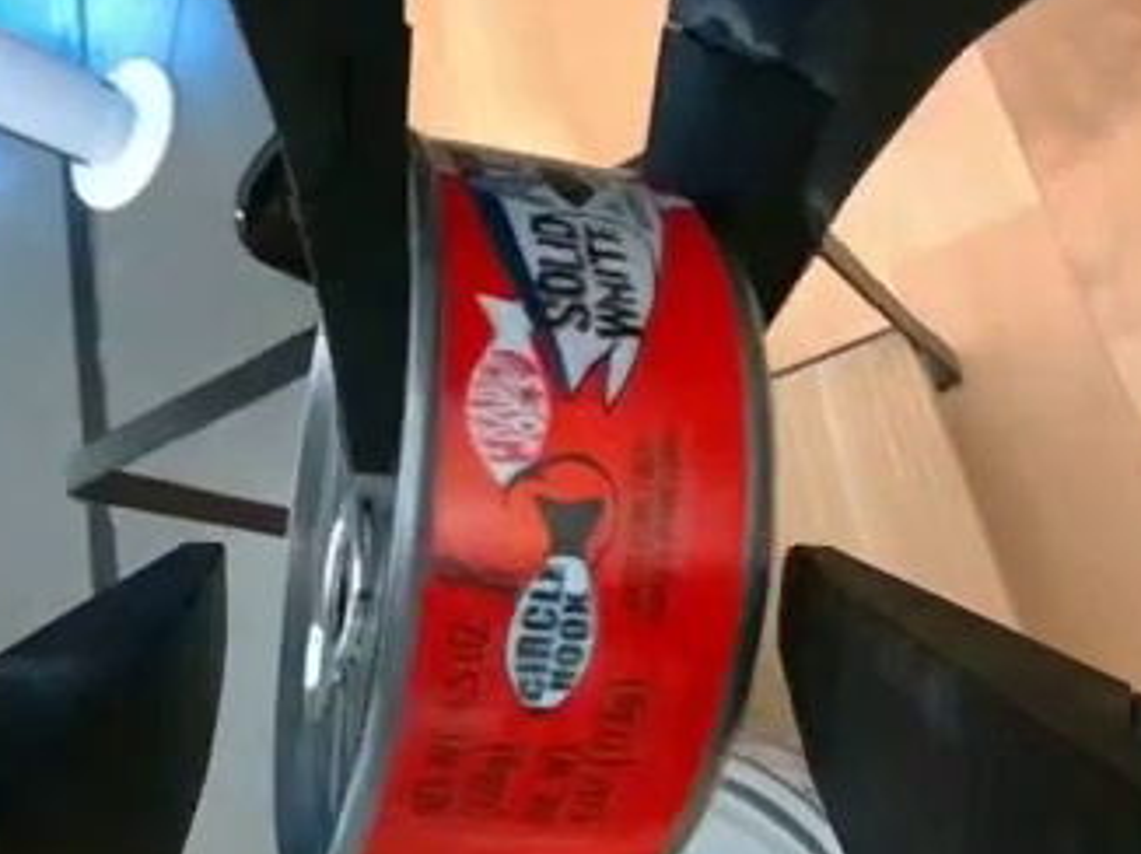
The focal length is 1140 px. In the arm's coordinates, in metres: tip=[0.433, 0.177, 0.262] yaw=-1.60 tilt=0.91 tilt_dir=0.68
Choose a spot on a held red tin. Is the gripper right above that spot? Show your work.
Held red tin: pixel (526, 572)
Going straight down, the gripper lands at: (517, 585)
Gap right in the picture ≈ 0.007 m
Gap up in the picture ≈ -0.001 m
Picture right, in the arm's axes = (cos(yaw), sin(yaw)) = (cos(-1.60), sin(-1.60)) = (-0.029, -1.000)
Picture up, in the arm's axes = (-sin(yaw), cos(yaw)) = (1.000, -0.029)
Move = gap right × picture right + gap up × picture up = 0.007 × (-0.029, -1.000) + (-0.001) × (1.000, -0.029) = (-0.001, -0.007) m
Goal = tip + move = (0.433, 0.177) + (-0.001, -0.007) = (0.432, 0.170) m
Distance to move = √((-0.001)² + (-0.007)²) = 0.007 m
Lined up (within 0.02 m)? 0.007 < 0.02, so yes
